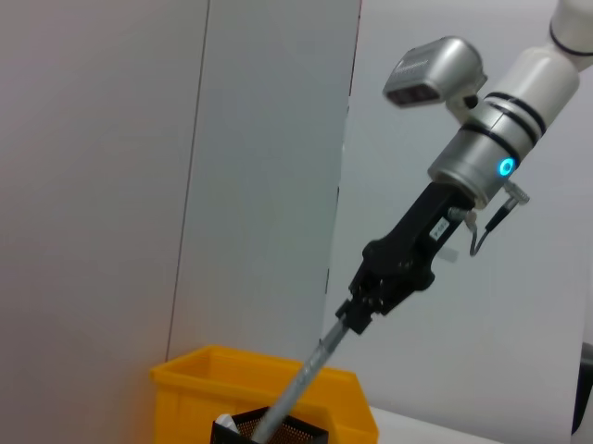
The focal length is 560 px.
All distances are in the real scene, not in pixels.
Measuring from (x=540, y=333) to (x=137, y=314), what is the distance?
594 mm

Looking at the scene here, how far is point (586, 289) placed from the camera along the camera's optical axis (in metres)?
0.823

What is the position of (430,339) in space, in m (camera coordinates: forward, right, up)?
(0.912, 0.225, -0.186)

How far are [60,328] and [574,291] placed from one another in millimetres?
697

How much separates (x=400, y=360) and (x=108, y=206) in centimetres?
58.2

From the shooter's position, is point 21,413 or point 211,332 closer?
point 21,413

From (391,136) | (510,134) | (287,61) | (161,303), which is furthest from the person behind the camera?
(391,136)

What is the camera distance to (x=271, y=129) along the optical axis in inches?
30.44

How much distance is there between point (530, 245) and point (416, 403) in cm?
30.9

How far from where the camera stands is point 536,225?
853mm

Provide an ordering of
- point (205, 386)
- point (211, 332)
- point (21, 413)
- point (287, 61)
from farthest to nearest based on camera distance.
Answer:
point (287, 61) → point (211, 332) → point (205, 386) → point (21, 413)

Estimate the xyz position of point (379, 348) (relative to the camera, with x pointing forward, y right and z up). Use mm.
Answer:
(945, 149, -207)

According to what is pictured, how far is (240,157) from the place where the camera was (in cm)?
71.5

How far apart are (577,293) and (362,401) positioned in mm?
401

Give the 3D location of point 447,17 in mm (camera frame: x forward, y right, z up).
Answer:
(923, 254, 337)

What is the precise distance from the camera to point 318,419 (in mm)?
514

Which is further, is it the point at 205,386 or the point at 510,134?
the point at 205,386

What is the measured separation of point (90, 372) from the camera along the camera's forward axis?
537mm

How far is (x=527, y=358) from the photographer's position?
33.56 inches

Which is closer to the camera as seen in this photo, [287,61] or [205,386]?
[205,386]

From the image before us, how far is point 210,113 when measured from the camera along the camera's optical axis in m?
0.652

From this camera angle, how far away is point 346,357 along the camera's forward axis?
0.967m

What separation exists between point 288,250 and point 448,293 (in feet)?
0.883
